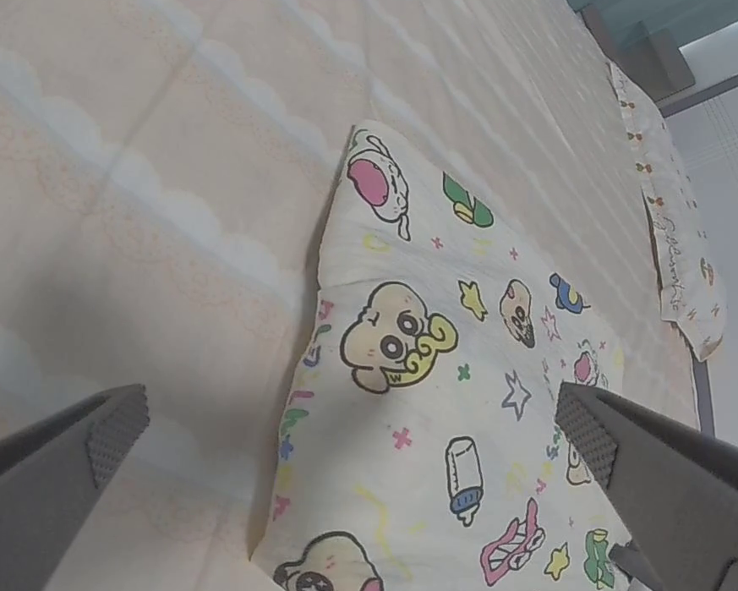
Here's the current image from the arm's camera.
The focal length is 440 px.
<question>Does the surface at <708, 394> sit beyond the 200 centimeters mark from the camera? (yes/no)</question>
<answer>no</answer>
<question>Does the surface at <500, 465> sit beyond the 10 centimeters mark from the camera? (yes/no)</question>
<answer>yes</answer>
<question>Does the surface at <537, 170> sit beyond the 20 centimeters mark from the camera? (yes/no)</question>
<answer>yes</answer>
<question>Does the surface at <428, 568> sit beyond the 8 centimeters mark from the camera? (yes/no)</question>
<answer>yes</answer>
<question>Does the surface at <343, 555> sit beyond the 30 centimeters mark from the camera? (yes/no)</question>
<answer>no</answer>
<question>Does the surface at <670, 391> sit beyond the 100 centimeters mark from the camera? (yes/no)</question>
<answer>no</answer>
